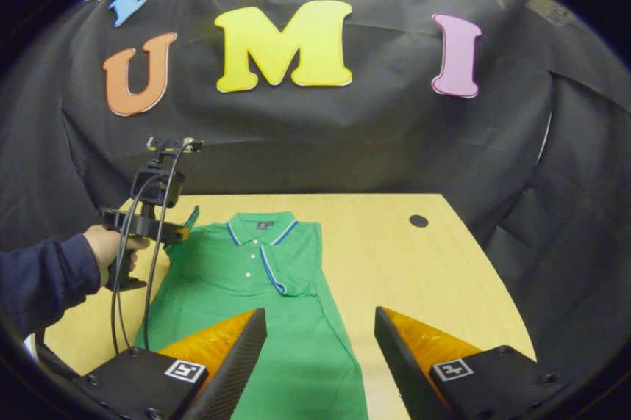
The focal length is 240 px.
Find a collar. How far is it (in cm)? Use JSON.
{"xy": [240, 227], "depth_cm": 56.7}
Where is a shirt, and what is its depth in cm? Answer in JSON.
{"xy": [246, 261], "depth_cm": 47.9}
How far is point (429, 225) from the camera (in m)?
0.586
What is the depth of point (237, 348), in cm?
9.1
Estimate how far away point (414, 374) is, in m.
0.067
